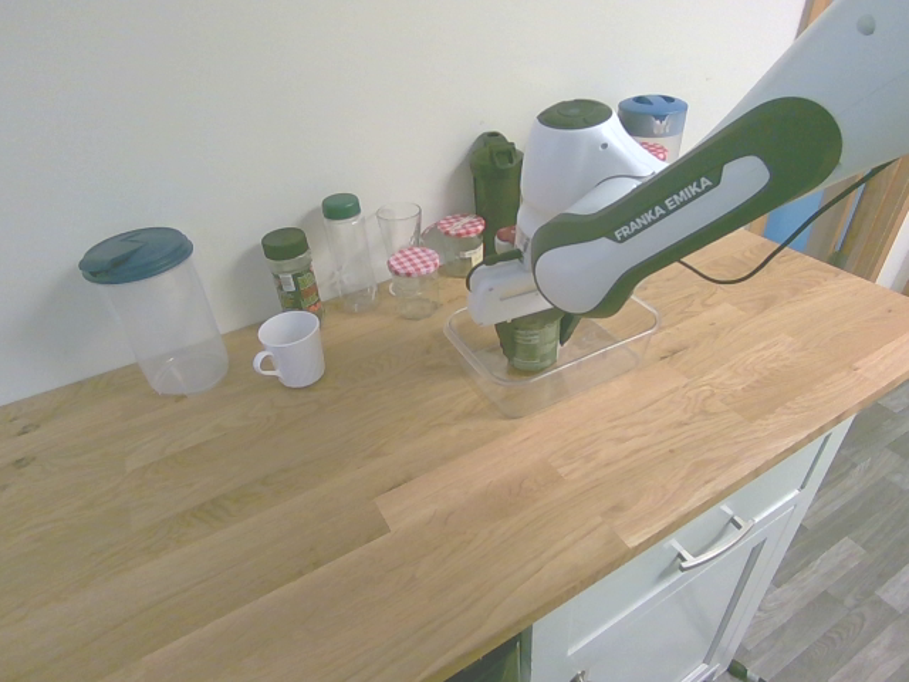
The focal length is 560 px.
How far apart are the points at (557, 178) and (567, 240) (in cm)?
10.0
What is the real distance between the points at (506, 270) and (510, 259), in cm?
1.5
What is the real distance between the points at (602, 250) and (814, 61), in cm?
17.5
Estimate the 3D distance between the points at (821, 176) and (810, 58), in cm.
6.9
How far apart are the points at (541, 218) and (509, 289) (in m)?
0.102
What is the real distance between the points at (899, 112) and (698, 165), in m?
0.106
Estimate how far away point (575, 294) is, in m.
0.476
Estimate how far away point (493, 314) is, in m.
0.672
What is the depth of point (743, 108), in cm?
35.5
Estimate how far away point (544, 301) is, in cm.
68.8
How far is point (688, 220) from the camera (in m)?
0.392
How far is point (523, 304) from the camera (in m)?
0.678
